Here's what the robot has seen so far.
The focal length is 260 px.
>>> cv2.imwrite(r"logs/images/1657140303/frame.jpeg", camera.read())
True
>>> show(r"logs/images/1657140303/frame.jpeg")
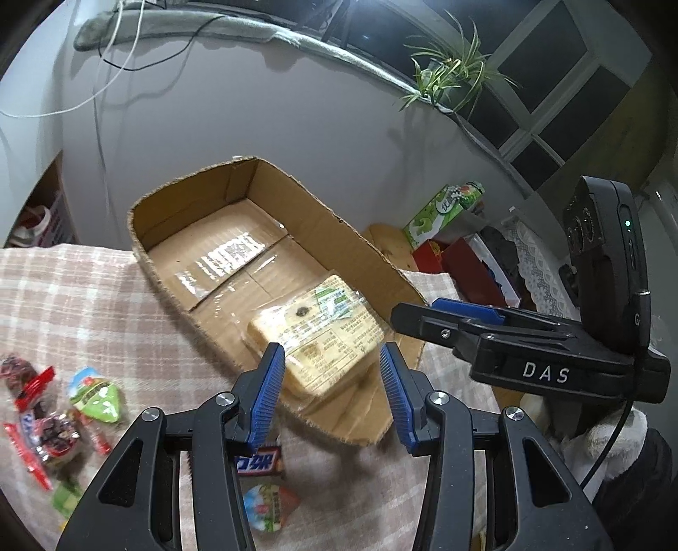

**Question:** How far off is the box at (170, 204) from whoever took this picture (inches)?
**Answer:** 7.8 inches

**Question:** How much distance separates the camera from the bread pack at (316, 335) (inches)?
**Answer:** 8.0 inches

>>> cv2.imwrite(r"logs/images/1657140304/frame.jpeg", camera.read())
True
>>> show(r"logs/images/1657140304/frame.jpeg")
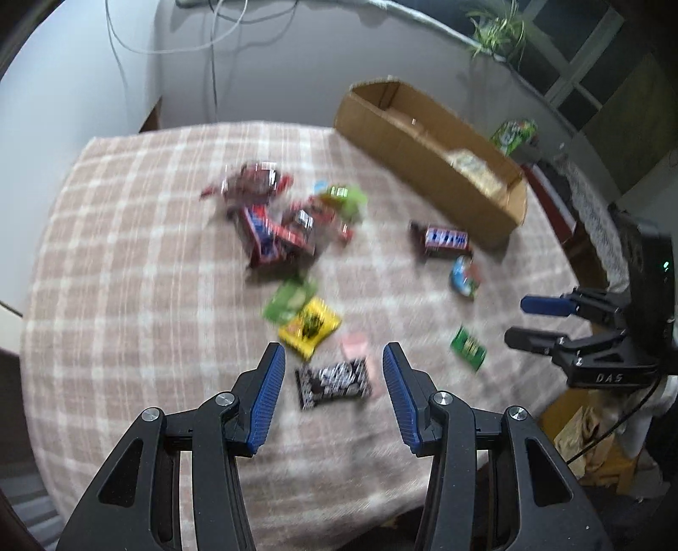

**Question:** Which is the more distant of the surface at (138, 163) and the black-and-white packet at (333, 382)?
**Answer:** The surface at (138, 163)

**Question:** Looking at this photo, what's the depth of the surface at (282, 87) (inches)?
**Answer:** 20.9 inches

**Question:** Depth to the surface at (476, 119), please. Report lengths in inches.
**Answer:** 27.1 inches

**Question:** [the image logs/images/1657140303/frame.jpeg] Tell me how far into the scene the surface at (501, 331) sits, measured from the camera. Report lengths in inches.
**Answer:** 3.7 inches

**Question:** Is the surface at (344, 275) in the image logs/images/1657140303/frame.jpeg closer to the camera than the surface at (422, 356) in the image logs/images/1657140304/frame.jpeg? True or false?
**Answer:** False

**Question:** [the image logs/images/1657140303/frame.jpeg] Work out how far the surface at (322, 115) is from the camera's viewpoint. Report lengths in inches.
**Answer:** 19.2 inches

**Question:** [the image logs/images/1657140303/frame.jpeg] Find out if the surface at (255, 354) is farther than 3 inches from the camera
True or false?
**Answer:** True

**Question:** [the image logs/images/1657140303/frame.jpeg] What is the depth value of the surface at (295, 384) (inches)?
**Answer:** 7.1 inches

